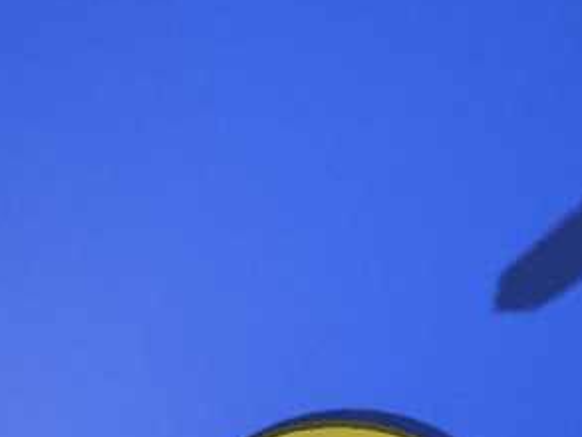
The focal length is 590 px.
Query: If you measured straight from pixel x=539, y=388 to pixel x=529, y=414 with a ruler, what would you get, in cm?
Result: Around 0.8 cm.
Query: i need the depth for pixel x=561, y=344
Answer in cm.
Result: 15.0 cm, roughly.
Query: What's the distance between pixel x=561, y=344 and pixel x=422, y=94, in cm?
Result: ~7.6 cm
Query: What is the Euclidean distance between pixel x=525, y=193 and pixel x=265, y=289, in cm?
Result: About 7.1 cm, straight-line.
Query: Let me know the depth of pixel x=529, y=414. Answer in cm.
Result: Looks like 15.6 cm.
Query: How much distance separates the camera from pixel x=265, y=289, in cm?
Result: The depth is 15.5 cm.
